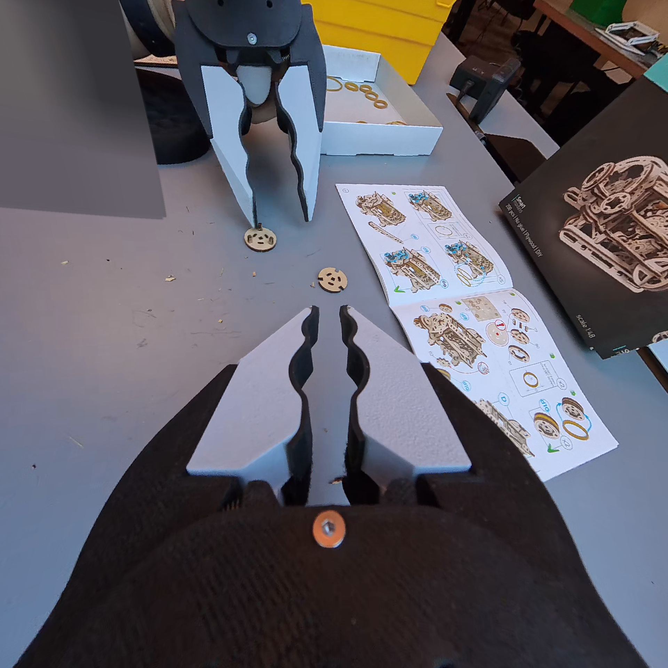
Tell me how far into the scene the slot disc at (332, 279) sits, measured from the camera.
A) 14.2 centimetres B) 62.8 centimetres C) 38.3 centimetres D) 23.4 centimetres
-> D
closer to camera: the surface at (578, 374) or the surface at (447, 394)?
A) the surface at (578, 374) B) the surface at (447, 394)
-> B
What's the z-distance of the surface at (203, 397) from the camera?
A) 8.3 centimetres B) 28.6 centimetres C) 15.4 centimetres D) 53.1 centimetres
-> A
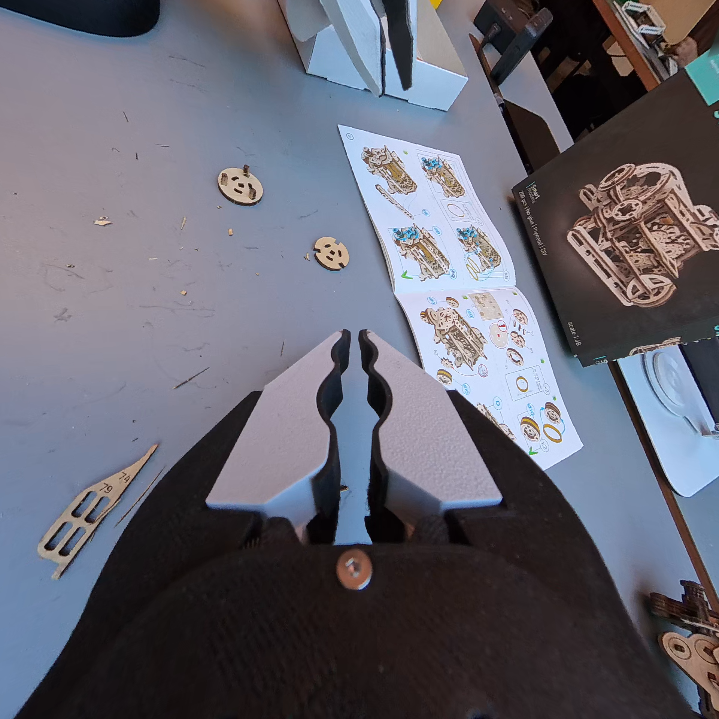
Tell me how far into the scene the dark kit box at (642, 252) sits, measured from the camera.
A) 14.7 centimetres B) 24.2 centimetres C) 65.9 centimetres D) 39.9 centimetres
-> B
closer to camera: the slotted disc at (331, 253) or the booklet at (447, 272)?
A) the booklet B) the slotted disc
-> B
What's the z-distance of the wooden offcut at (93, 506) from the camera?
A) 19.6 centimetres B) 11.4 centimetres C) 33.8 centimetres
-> B
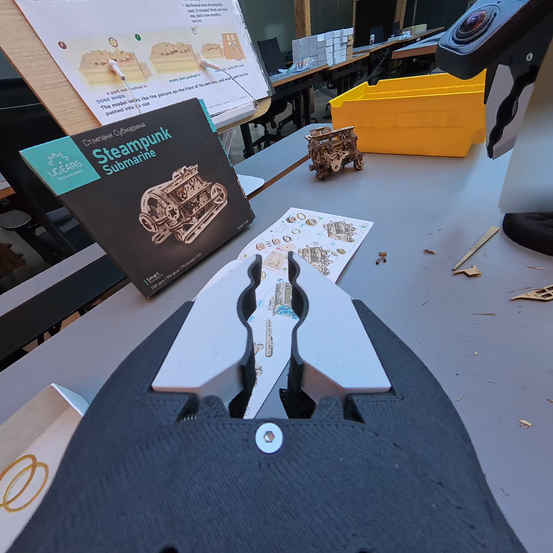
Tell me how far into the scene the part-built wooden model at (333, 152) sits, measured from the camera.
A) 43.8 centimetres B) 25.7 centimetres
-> A
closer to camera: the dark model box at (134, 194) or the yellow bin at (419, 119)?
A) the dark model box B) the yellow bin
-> A
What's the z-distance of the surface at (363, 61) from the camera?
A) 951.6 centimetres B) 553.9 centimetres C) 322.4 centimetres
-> C
